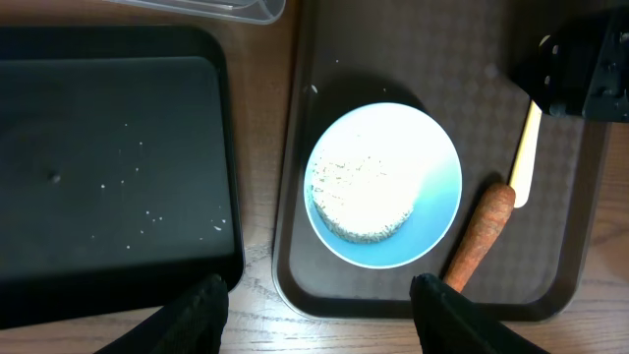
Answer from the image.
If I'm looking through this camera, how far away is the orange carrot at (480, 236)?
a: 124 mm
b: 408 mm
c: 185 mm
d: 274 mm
d
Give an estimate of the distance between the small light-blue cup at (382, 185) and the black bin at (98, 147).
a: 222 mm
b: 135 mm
a
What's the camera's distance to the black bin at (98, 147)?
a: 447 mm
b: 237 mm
b
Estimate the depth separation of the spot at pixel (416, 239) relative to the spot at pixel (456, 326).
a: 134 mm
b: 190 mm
b
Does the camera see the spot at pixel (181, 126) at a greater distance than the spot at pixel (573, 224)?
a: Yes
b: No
b
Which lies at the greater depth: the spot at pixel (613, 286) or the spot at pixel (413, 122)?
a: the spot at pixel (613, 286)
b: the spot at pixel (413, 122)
a
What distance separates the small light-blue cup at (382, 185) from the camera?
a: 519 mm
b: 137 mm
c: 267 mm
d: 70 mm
c
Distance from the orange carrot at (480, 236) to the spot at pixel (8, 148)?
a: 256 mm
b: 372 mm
b
